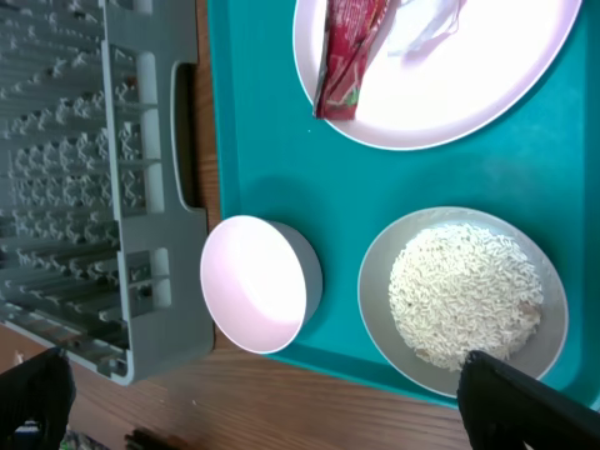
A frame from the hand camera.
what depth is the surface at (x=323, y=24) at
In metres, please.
It's roughly 0.318 metres from the lens.
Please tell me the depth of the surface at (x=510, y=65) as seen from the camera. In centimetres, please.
About 25.4 centimetres from the camera.
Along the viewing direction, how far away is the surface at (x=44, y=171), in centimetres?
Roughly 59.1 centimetres.
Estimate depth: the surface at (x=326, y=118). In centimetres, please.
Maybe 31.3 centimetres.
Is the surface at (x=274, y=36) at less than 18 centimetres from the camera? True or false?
false
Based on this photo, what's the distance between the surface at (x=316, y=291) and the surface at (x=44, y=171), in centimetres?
About 49.9 centimetres.
